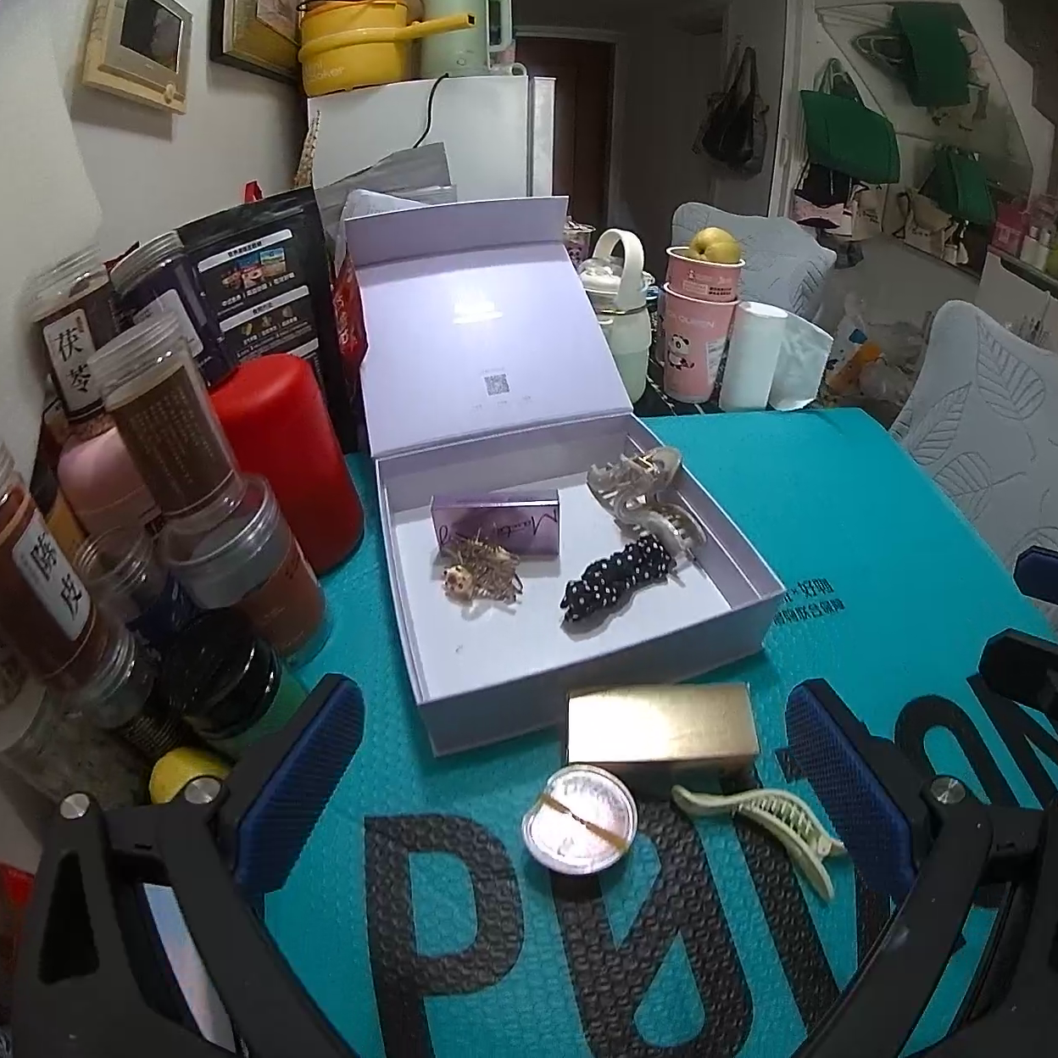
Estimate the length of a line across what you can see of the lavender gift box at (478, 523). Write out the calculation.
Actual span ≈ 8.9 cm
Endpoints: (432, 523), (558, 523)
Span in pixels = 558 - 432 = 126 px
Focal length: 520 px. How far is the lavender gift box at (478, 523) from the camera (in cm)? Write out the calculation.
Distance = focal length × actual span / span in pixels = 520 × 8.9 / 126 = 36.7 cm
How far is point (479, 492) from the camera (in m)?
0.438
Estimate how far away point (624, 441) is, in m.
0.460
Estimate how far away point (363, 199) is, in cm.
51.8
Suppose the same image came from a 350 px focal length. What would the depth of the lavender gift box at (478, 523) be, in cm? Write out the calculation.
Distance = focal length × actual span / span in pixels = 350 × 8.9 / 126 = 24.7 cm
